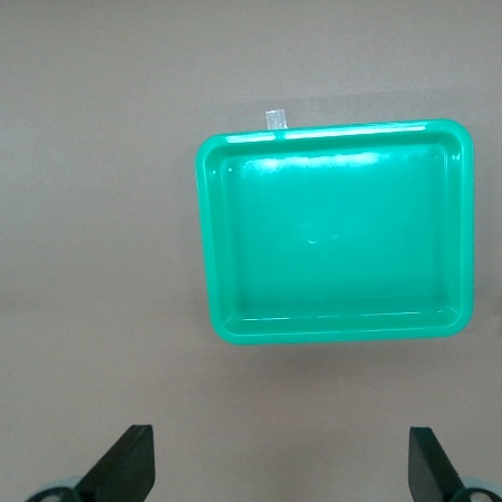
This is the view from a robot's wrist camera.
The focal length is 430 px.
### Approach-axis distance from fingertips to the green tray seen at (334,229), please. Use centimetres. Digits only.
40.7

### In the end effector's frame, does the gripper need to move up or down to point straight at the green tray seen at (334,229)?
up

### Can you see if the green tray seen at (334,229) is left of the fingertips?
No.

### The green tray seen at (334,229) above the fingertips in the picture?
Yes.

